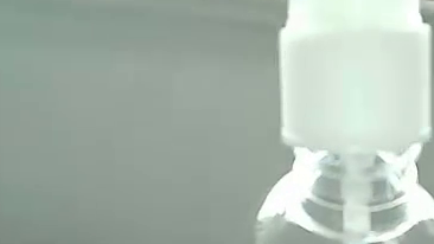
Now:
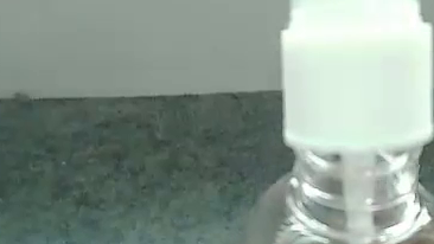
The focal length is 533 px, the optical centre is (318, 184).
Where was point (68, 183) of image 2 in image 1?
out of view
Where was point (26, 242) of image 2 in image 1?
out of view
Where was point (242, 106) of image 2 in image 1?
out of view
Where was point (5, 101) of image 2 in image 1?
out of view
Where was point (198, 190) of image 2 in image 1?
out of view
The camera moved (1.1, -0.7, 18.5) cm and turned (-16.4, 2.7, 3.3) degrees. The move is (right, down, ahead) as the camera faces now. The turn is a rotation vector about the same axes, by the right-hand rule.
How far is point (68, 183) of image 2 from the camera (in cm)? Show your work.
Match in image 1: out of view, so can't triangulate
Depth ≈ 27.4 cm
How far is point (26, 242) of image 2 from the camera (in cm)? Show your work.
Match in image 1: out of view, so can't triangulate
Depth ≈ 24.3 cm
